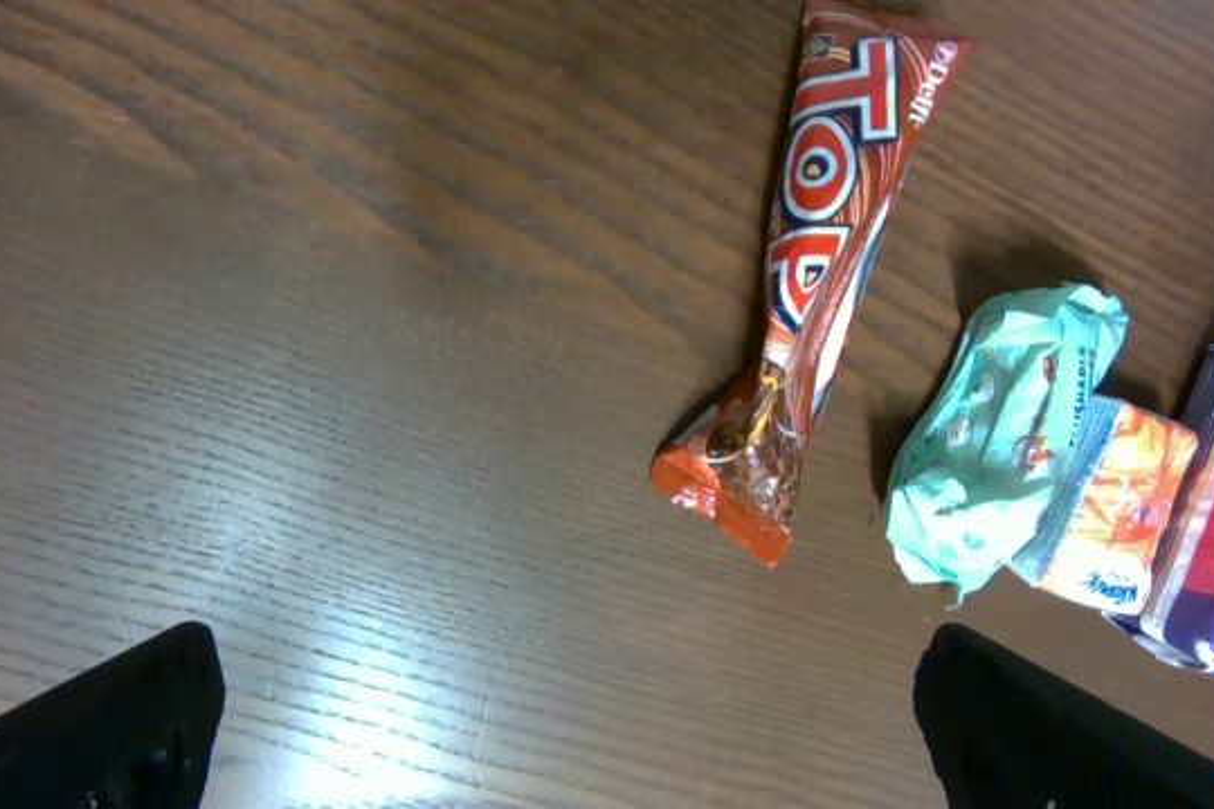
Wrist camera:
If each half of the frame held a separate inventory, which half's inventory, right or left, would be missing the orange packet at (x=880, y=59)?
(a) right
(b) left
b

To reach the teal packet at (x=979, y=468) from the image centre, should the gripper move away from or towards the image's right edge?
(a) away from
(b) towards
b

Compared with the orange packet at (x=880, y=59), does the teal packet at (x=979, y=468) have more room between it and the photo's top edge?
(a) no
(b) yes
b

